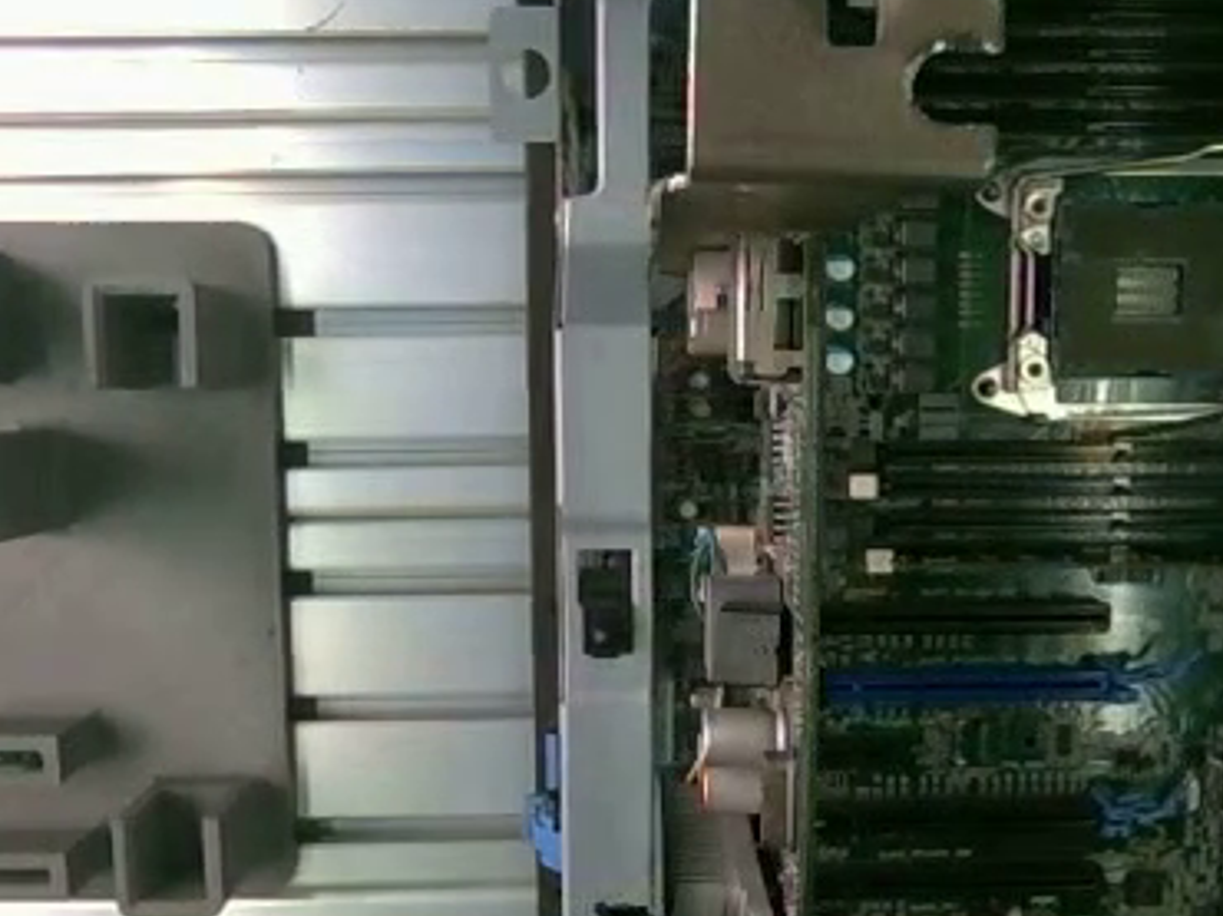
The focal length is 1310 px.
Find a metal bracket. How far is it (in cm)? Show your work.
Position in the image: (523, 34)
Opposite edges: (525, 8), (525, 140)
Apparent span = 140 - 8 = 132 px
Physical span: about 2.4 cm
Depth = focal length * physical span / apparent span = 1310 * 2.4 / 132 = 23.8 cm
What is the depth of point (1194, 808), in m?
0.396
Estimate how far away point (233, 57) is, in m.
0.382
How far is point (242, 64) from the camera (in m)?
0.382
